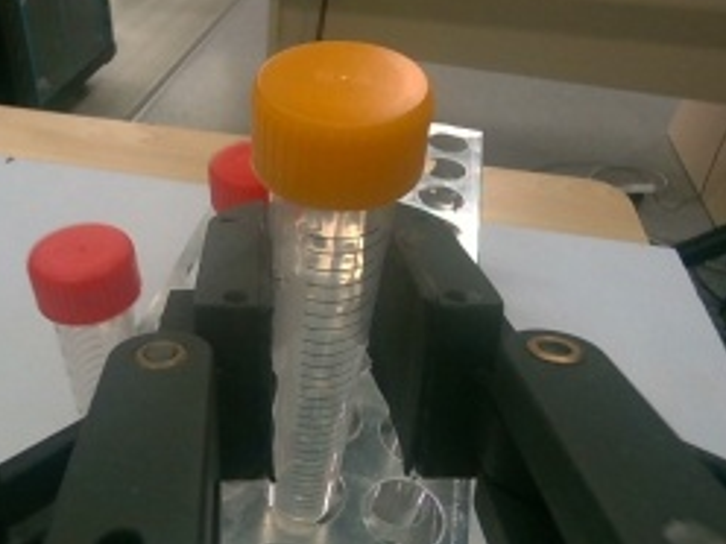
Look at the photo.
[request] In a swap of the red cap at <83, 258> and the orange cap at <341, 92>, is the red cap at <83, 258>'s trip across the image toward the right or left? Answer in JSON.
[reply] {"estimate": "right"}
[request] In the camera image, which one lacks the other on its right side: the red cap at <83, 258> or the orange cap at <341, 92>? Answer in JSON.
[reply] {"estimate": "the orange cap"}
